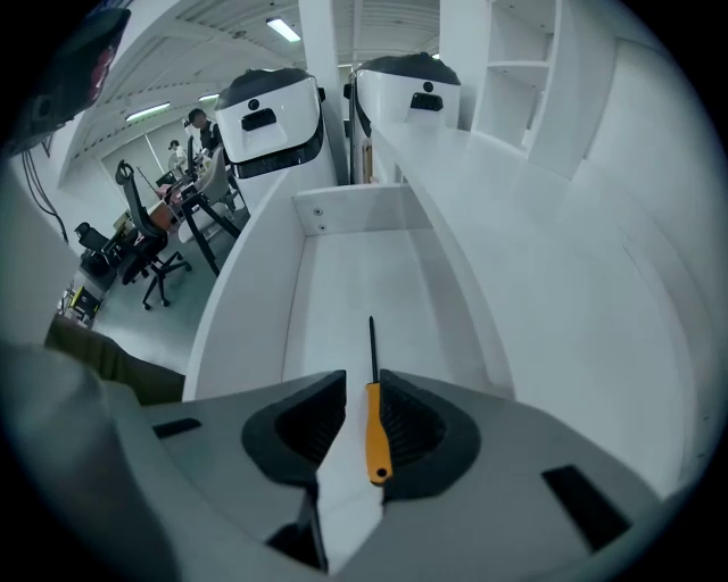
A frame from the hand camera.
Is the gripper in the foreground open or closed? It appears to be open.
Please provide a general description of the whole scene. A wide-angle view from a gripper looks into a white, open drawer-like compartment, with a yellow-handled screwdriver near the gripper's jaws. White furniture stands to the right, and two white containers with dark tops are visible behind the compartment. In the background on the left, there is an office-like area with chairs and people.
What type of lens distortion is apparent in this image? Fisheye distortion with dark corners.
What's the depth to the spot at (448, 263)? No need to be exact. 25 cm, roughly.
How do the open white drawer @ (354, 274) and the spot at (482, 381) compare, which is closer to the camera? The spot at (482, 381).
